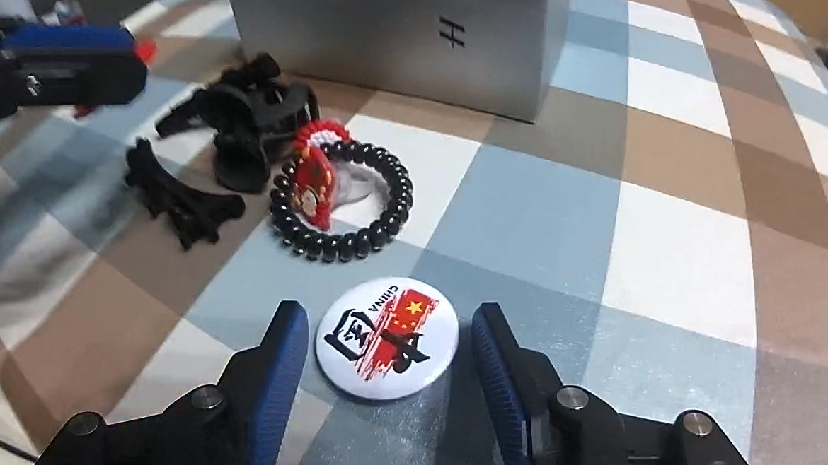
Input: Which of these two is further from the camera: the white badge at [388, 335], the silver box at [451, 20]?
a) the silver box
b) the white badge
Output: a
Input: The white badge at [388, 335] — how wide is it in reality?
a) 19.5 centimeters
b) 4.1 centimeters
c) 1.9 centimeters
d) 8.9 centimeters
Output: b
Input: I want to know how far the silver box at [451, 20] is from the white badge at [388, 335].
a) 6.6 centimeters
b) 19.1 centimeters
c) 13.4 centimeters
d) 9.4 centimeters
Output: c
